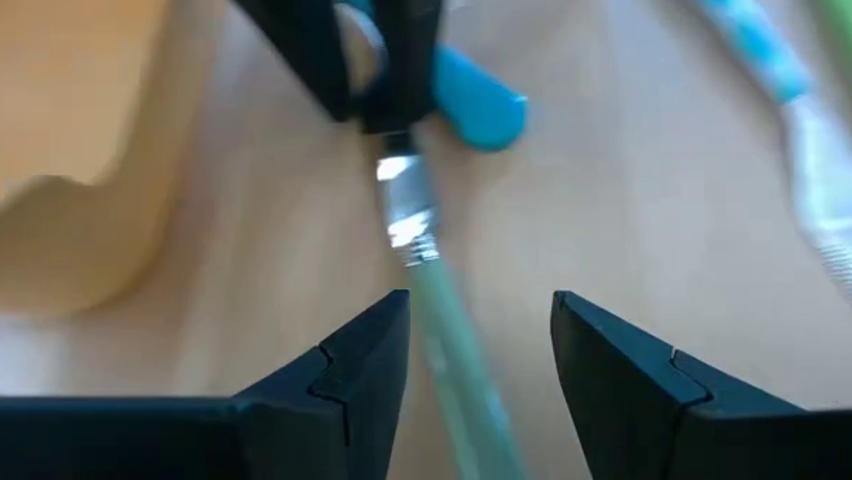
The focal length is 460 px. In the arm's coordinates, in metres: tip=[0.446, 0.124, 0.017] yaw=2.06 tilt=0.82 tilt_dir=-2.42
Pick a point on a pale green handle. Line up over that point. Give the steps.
Pale green handle: pixel (476, 415)
Going straight down, the gripper lands at: (491, 329)
Gap right in the picture: about -0.004 m
Gap up in the picture: about -0.023 m
Picture right, in the arm's axes = (cos(yaw), sin(yaw)) = (cos(2.06), sin(2.06)) = (-0.470, 0.883)
Picture up, in the arm's axes = (-sin(yaw), cos(yaw)) = (-0.883, -0.470)
Move = gap right * picture right + gap up * picture up = -0.004 * (-0.470, 0.883) + (-0.023) * (-0.883, -0.470) = (0.022, 0.007) m
Target = tip + move = (0.446, 0.124) + (0.022, 0.007) = (0.468, 0.131) m
Length of the move = sqrt(0.022^2 + 0.007^2) = 0.023 m
Lined up already (within 0.02 m)? 0.023 >= 0.02, so no
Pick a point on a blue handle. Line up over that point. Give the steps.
Blue handle: pixel (732, 9)
Going straight down, the gripper lands at: (491, 329)
Gap right in the picture: about 0.083 m
Gap up in the picture: about 0.094 m
Picture right, in the arm's axes = (cos(yaw), sin(yaw)) = (cos(2.06), sin(2.06)) = (-0.470, 0.883)
Picture up, in the arm's axes = (-sin(yaw), cos(yaw)) = (-0.883, -0.470)
Move = gap right * picture right + gap up * picture up = 0.083 * (-0.470, 0.883) + 0.094 * (-0.883, -0.470) = (-0.122, 0.029) m
Target = tip + move = (0.446, 0.124) + (-0.122, 0.029) = (0.324, 0.153) m
Length of the move = sqrt((-0.122)^2 + 0.029^2) = 0.125 m
Lined up already (within 0.02 m)? 0.125 >= 0.02, so no
